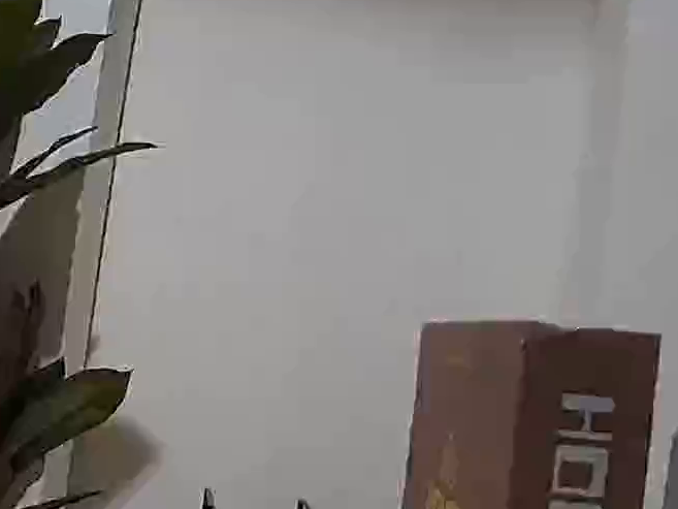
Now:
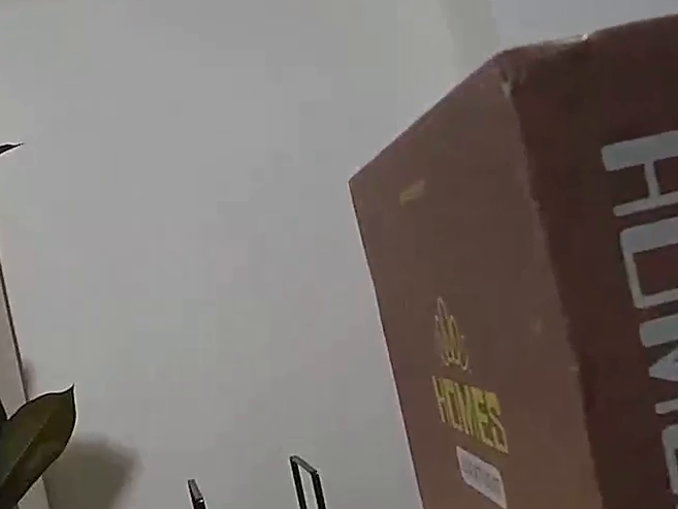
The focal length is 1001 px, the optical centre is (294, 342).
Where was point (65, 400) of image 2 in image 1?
[120, 380]
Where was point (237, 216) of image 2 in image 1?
[326, 270]
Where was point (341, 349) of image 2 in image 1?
[376, 419]
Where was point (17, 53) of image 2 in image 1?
[185, 61]
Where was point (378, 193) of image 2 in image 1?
[437, 346]
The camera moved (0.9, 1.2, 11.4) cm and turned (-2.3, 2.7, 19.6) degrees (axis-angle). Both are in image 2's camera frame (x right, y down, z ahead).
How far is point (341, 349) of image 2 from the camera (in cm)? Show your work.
In image 1: (376, 419)
Lens distortion: small
Corrected for the turn = (376, 419) rotated by (2.3, -2.7, -19.6) degrees = (344, 355)
Disparity in y = 355 - 349 = 6 px, too small to triangulate
Depth by eye ≈ 159.2 cm
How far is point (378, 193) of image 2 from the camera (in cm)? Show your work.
In image 1: (437, 346)
Lens distortion: small
Corrected for the turn = (437, 346) rotated by (2.3, -2.7, -19.6) degrees = (377, 267)
Disparity in y = 267 - 193 = 74 px
Pixels from centre = 267 - 342 = -75 px
Depth = (focal length × move down - pixels from centre × move ahead) / disparity = (1001 × 1.2 - (-75) × 11.4) / 74 = (1201.2 - (-855)) / 74 = 2056.2 / 74 = 27.8 cm
